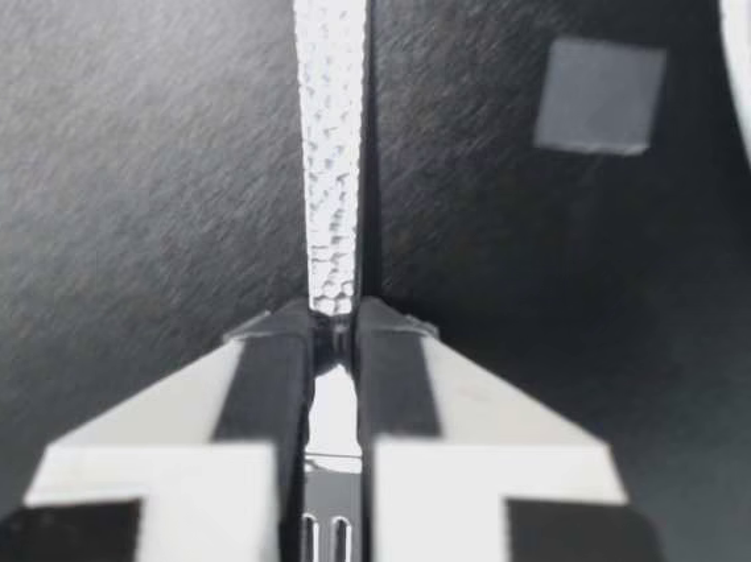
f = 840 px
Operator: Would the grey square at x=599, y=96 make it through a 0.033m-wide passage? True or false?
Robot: true
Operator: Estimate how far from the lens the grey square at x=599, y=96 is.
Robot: 12.8cm
